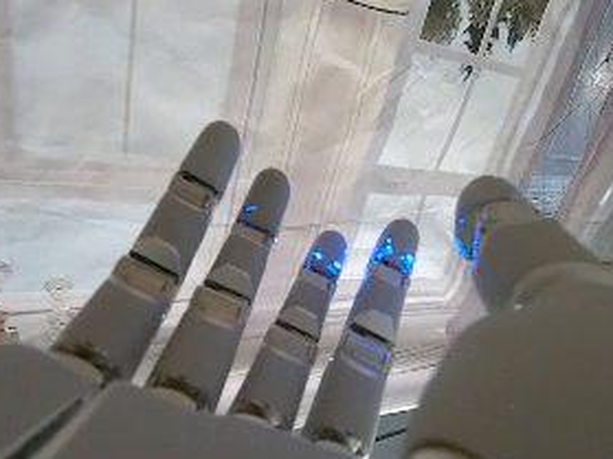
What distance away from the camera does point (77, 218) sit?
407 millimetres

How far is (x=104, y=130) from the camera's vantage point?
38.8 centimetres

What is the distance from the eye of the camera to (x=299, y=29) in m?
0.432

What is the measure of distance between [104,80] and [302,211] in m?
0.220

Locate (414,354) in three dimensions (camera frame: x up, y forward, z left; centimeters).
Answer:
(-18.4, 75.5, -16.8)

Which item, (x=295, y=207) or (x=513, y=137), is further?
(x=513, y=137)

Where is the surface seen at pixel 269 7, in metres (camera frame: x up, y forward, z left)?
(0.159, 0.411, 0.030)

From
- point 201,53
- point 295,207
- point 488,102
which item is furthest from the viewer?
point 488,102

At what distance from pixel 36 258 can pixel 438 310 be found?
544 millimetres

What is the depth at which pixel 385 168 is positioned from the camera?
0.547 meters

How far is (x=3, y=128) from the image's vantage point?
0.354 metres

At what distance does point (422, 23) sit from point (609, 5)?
0.286 meters

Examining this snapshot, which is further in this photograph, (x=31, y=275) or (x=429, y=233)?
(x=429, y=233)

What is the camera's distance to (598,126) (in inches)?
28.91

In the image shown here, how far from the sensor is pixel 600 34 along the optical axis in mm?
635

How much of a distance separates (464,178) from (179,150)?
1.175ft

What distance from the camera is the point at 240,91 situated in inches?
16.85

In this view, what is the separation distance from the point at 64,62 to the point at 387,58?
281 mm

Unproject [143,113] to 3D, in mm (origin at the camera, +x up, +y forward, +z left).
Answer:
(82, 397, 129)

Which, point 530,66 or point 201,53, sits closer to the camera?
point 201,53

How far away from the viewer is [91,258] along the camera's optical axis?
43.0 centimetres

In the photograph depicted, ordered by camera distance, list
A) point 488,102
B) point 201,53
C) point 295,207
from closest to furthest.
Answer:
point 201,53 → point 295,207 → point 488,102

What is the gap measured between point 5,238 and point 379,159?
0.359 meters
